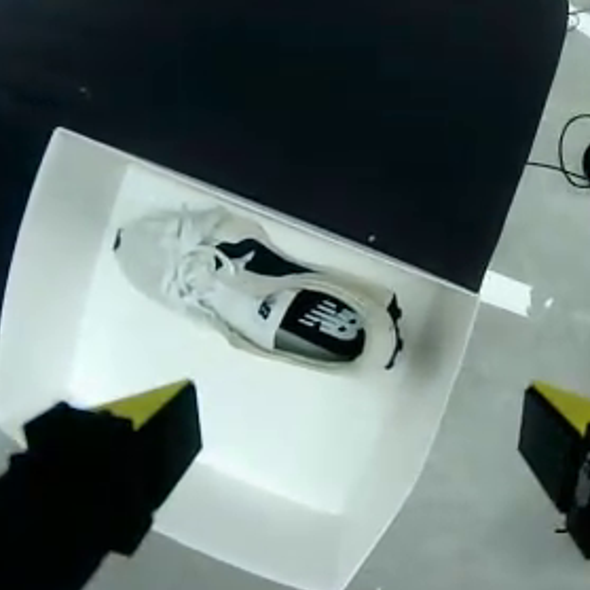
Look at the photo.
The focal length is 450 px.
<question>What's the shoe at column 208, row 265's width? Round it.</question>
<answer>9 centimeters</answer>
